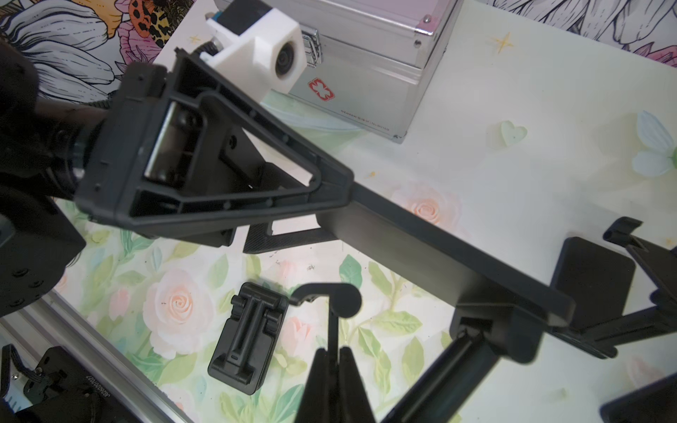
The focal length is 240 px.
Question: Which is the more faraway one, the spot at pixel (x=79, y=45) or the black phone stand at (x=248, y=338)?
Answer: spot at pixel (x=79, y=45)

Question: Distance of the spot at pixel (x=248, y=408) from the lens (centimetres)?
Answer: 30

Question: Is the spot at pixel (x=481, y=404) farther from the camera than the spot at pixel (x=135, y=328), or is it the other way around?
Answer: spot at pixel (x=135, y=328)

